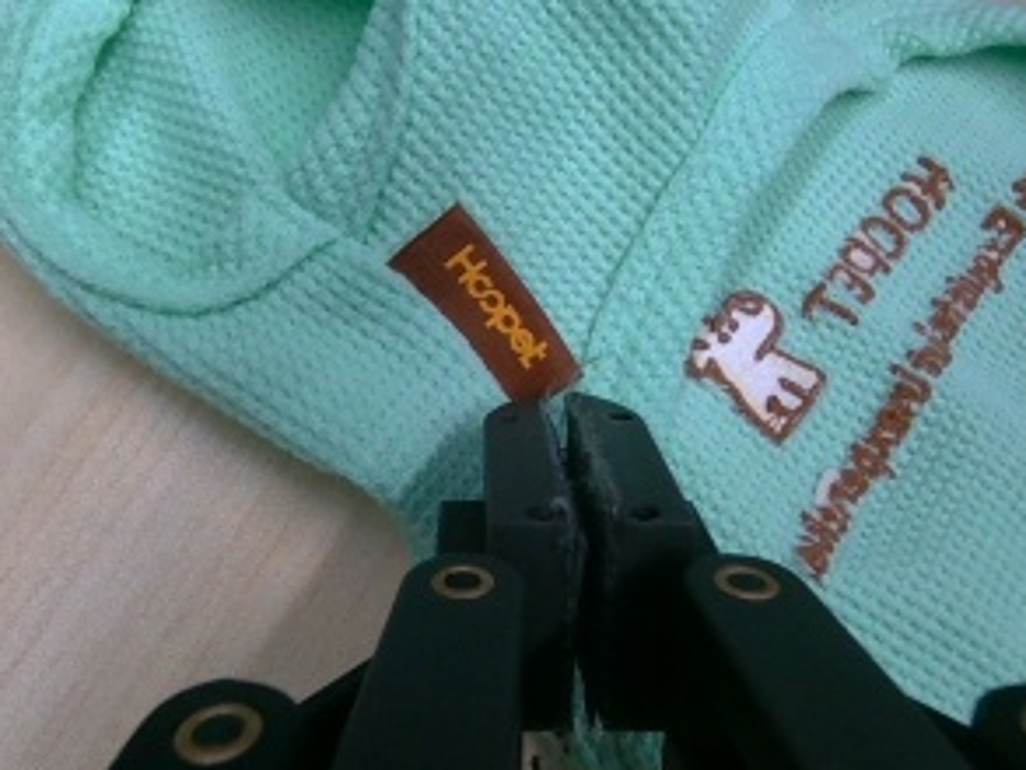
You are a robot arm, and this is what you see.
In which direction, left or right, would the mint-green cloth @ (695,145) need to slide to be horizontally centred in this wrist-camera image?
left
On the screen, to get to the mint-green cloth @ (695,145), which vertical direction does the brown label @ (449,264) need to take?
up
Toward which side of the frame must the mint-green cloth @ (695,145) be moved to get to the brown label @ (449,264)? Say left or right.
left
